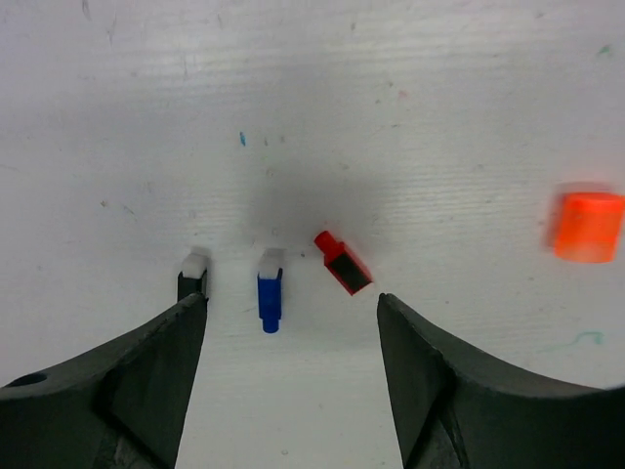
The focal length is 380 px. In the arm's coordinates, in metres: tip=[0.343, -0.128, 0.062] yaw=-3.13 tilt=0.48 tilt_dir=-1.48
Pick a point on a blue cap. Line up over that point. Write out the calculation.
Blue cap: at (270, 287)
Going straight down, the gripper lands at: (305, 251)
Offset right in the image ≈ -0.016 m
Offset up in the image ≈ -0.016 m
Image right, in the arm's axes = (cos(yaw), sin(yaw)) = (cos(-3.13), sin(-3.13)) = (-1.000, -0.012)
Image up, in the arm's axes = (-sin(yaw), cos(yaw)) = (0.012, -1.000)
Move = offset right * image right + offset up * image up = -0.016 * (-1.000, -0.012) + (-0.016) * (0.012, -1.000) = (0.016, 0.016) m
Target = tip + move = (0.343, -0.128) + (0.016, 0.016) = (0.359, -0.112) m
Distance to move = sqrt(0.016^2 + 0.016^2) = 0.023 m
Lined up already (within 0.02 m)? 0.023 >= 0.02, so no
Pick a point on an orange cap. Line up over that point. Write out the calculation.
Orange cap: at (587, 234)
Going straight down, the gripper lands at: (305, 251)
Offset right in the image ≈ 0.131 m
Offset up in the image ≈ 0.015 m
Image right, in the arm's axes = (cos(yaw), sin(yaw)) = (cos(-3.13), sin(-3.13)) = (-1.000, -0.012)
Image up, in the arm's axes = (-sin(yaw), cos(yaw)) = (0.012, -1.000)
Move = offset right * image right + offset up * image up = 0.131 * (-1.000, -0.012) + 0.015 * (0.012, -1.000) = (-0.131, -0.017) m
Target = tip + move = (0.343, -0.128) + (-0.131, -0.017) = (0.212, -0.145) m
Distance to move = sqrt((-0.131)^2 + (-0.017)^2) = 0.132 m
Lined up already (within 0.02 m)? 0.132 >= 0.02, so no
